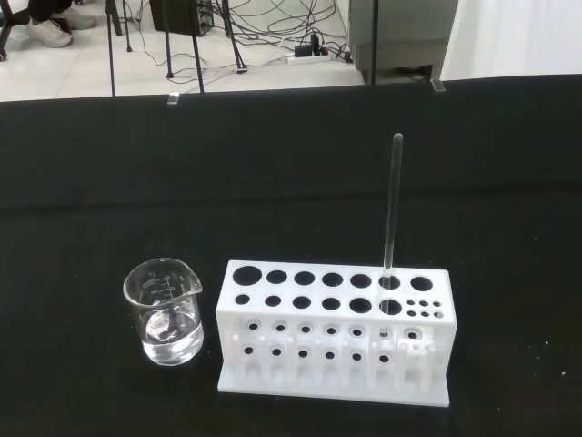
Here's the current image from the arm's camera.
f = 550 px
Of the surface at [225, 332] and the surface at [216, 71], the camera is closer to the surface at [225, 332].
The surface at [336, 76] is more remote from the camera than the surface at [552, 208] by 1.9 metres.
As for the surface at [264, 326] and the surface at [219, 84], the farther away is the surface at [219, 84].
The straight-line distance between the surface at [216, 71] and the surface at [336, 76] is 0.6 metres.
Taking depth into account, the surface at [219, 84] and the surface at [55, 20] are 1.2 metres apart.
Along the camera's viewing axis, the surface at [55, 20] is 3.1 metres out.
